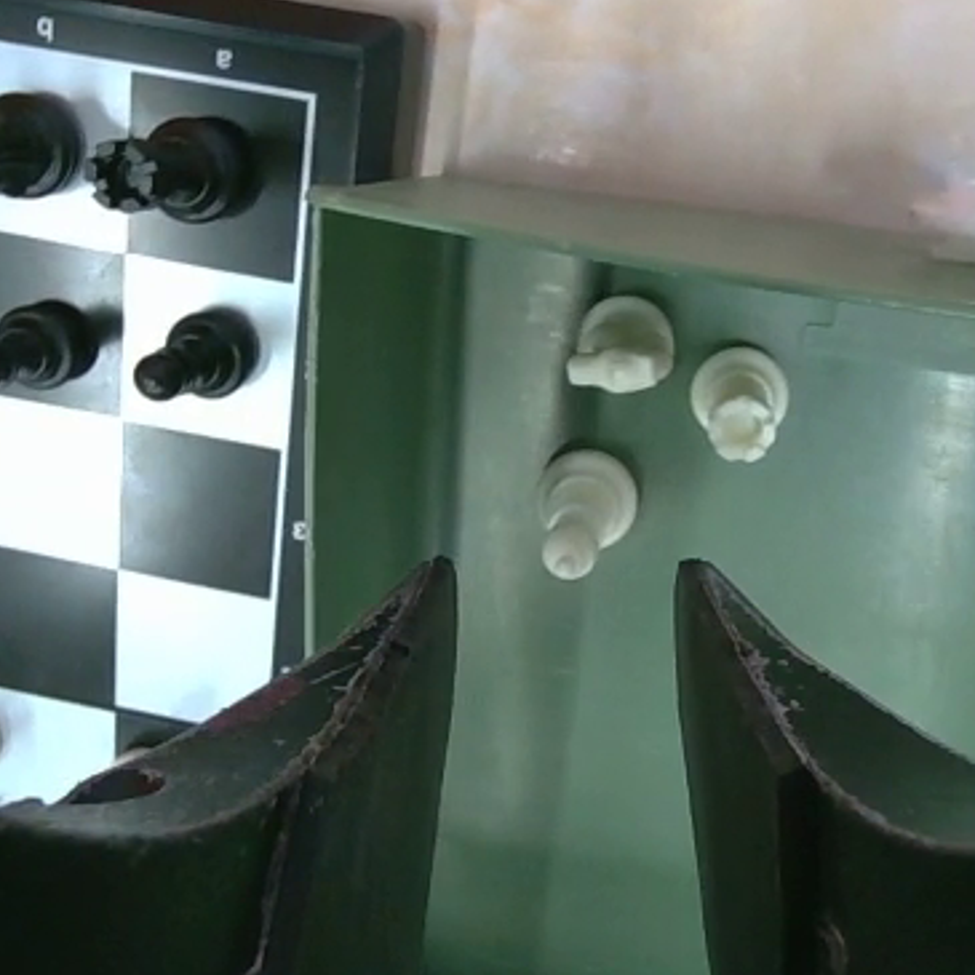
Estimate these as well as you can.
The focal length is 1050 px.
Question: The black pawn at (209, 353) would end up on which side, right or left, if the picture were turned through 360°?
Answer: left

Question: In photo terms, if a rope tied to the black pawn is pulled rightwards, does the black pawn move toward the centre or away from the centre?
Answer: toward the centre

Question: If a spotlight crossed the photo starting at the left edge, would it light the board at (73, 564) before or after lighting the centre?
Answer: before

